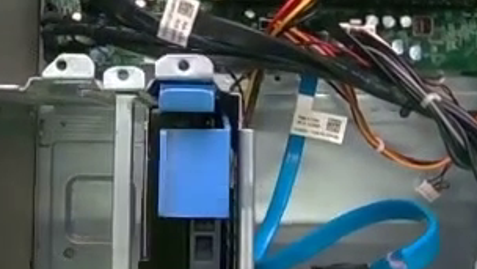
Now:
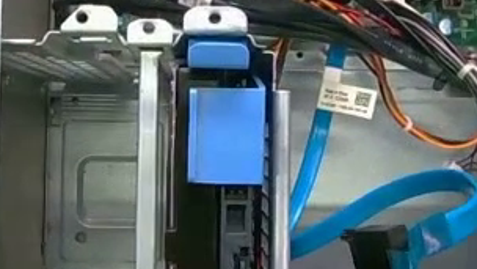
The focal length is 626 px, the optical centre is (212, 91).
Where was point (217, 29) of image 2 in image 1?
[185, 75]
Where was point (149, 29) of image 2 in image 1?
[123, 76]
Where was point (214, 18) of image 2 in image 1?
[183, 65]
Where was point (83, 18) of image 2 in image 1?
[63, 65]
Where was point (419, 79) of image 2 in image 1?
[388, 105]
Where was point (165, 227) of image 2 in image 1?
[139, 256]
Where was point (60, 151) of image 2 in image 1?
[49, 171]
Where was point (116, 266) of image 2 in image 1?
out of view
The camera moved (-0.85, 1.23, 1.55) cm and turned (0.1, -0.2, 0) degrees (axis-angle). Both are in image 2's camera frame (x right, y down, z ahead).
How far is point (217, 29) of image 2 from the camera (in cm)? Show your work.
Same point in image 1: (185, 75)
Lens distortion: small
With the camera's turn undone = (185, 75) rotated by (-0.1, 0.2, 0) degrees = (187, 76)
Disparity in y = 76 − 29 = 47 px
Pixels from centre = 76 − 91 = -15 px
Depth = (focal length × move down − pixels from centre × move ahead) / disparity = (626 × 1.23 − (-15) × 1.55) / 47 = (769.98 − (-23.25)) / 47 = 793.23 / 47 = 16.9 cm
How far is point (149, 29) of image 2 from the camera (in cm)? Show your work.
Same point in image 1: (123, 76)
Lens distortion: small
With the camera's turn undone = (123, 76) rotated by (-0.1, 0.2, 0) degrees = (125, 77)
Disparity in y = 77 − 29 = 48 px
Pixels from centre = 77 − 91 = -14 px
Depth = (focal length × move down − pixels from centre × move ahead) / disparity = (626 × 1.23 − (-14) × 1.55) / 48 = (769.98 − (-21.7)) / 48 = 791.68 / 48 = 16.5 cm
